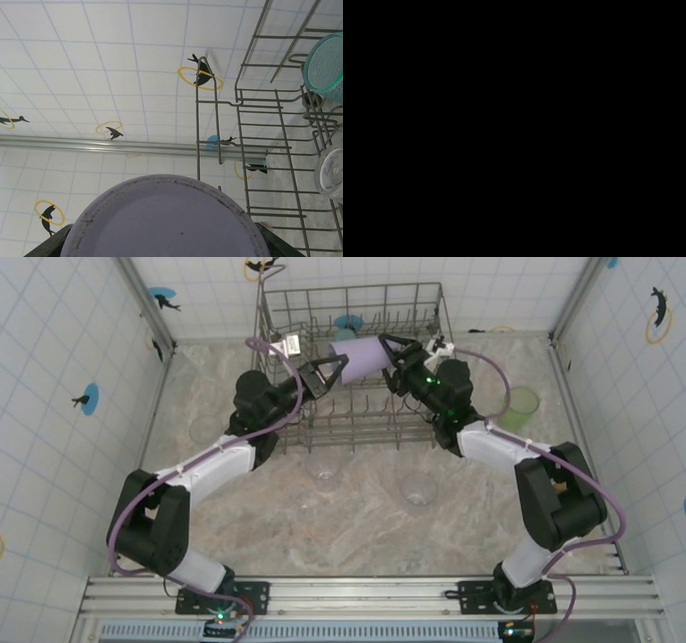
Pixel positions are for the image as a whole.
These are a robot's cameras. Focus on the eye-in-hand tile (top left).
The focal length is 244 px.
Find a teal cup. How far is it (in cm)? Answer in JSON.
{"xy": [332, 62], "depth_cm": 22.0}
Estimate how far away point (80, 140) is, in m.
0.82
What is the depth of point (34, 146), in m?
0.83
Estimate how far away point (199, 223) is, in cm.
7.7
